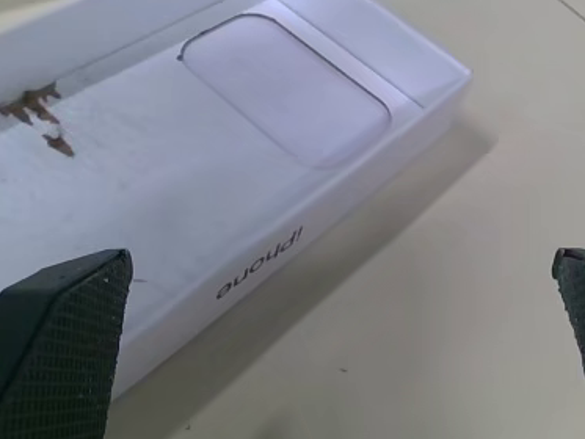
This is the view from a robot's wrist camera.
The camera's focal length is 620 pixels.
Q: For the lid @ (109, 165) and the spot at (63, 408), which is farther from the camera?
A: lid @ (109, 165)
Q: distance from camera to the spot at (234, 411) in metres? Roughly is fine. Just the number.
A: 0.15
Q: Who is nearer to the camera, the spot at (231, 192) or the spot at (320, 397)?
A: spot at (320, 397)
